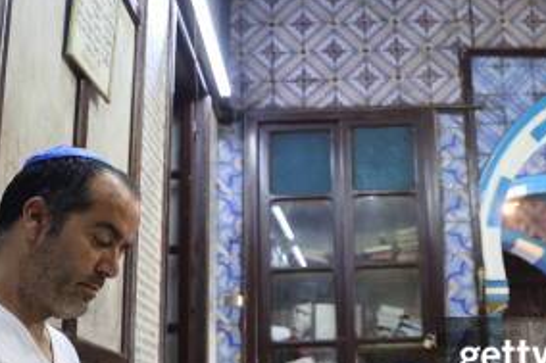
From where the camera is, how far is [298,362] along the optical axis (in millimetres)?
5254

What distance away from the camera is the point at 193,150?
4.90m

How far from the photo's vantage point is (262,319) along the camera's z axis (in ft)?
17.4

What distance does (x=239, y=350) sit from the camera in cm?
527

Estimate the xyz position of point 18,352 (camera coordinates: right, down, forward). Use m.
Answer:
(-0.42, 0.29, 1.41)

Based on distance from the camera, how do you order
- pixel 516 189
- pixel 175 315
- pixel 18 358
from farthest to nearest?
pixel 516 189 → pixel 175 315 → pixel 18 358

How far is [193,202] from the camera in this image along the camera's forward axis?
4.82 m

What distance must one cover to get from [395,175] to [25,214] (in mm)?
4149

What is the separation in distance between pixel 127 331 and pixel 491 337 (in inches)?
110

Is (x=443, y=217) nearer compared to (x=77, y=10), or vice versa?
(x=77, y=10)

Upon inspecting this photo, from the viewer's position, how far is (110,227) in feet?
5.23

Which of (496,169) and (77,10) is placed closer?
(77,10)

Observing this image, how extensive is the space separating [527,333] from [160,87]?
10659mm

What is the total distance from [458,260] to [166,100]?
2280 mm

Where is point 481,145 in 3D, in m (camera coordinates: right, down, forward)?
(1.41, -0.25, 5.63)

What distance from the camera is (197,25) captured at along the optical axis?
4.61m

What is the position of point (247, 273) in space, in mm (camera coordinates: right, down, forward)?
(-165, 596, 5389)

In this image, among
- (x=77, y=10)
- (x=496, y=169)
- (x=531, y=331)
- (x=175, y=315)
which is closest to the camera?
(x=77, y=10)

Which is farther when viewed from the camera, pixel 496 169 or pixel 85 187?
pixel 496 169

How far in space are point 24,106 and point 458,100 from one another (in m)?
3.86

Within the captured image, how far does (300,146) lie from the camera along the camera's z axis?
18.5ft

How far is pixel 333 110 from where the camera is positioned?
5.62 m

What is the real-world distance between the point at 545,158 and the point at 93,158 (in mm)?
8967
